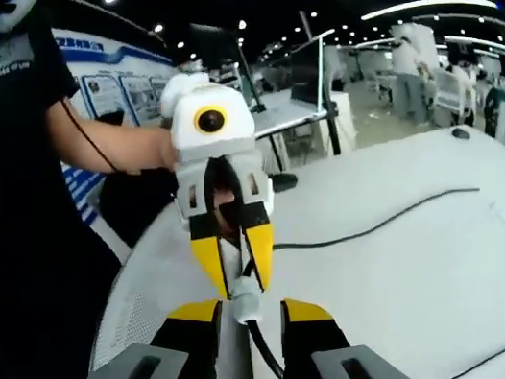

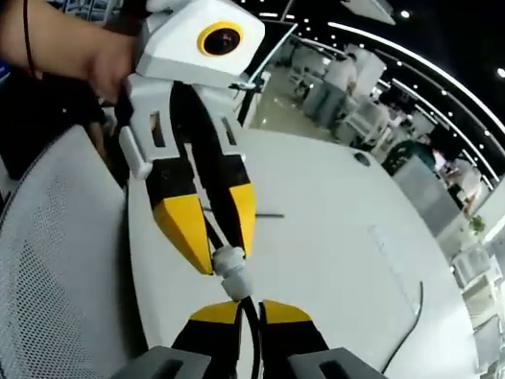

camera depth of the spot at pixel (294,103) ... 403.7 cm
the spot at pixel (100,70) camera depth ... 10.6 cm
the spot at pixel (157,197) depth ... 10.2 cm
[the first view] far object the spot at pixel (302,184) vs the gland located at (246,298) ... the spot at pixel (302,184)
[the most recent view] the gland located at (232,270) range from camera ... 10.9 cm
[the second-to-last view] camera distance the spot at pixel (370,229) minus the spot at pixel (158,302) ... 10.5 cm
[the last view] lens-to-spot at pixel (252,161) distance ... 52.8 cm
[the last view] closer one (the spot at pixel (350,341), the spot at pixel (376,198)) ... the spot at pixel (350,341)
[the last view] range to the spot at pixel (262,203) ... 42.5 cm
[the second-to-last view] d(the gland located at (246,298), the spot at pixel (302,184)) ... 45.2 cm
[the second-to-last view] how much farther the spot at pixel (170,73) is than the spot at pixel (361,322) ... 302.6 cm
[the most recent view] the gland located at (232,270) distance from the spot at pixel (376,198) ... 74.7 cm
